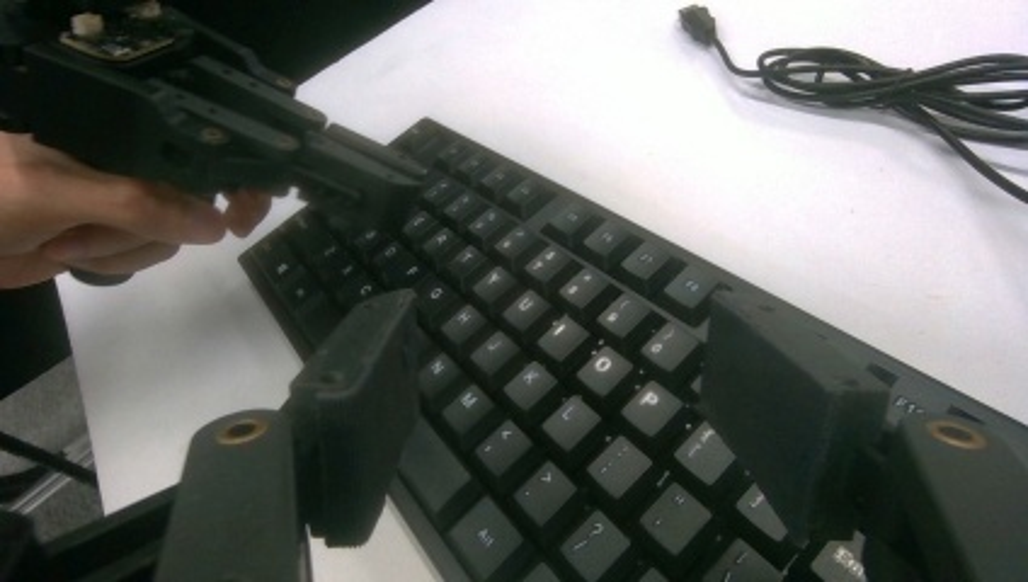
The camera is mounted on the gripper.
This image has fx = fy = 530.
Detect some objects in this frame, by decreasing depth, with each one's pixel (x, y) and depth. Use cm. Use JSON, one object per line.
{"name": "coiled black cable", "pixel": [963, 100], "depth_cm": 20.5}
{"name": "black computer keyboard", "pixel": [561, 432], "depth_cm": 15.4}

